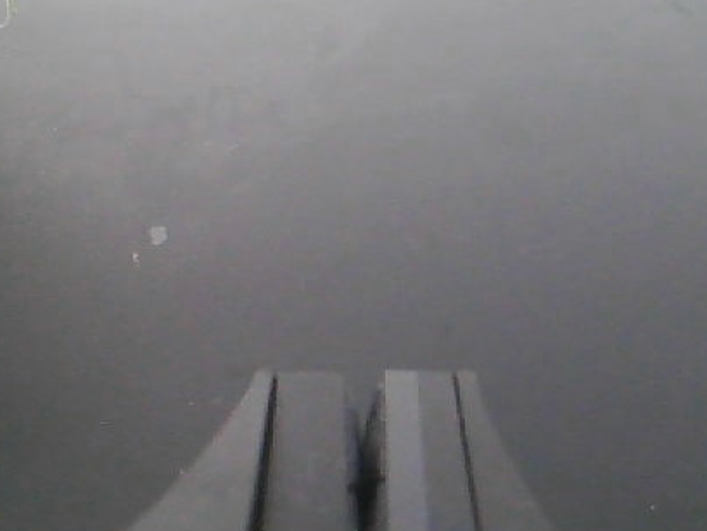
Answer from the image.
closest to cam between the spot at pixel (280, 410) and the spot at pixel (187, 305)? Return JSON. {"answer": "spot at pixel (280, 410)"}
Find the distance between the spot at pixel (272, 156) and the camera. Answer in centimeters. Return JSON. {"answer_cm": 43.6}
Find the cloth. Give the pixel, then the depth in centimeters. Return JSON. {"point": null, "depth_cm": null}
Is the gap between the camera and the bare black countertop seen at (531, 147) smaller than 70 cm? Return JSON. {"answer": true}
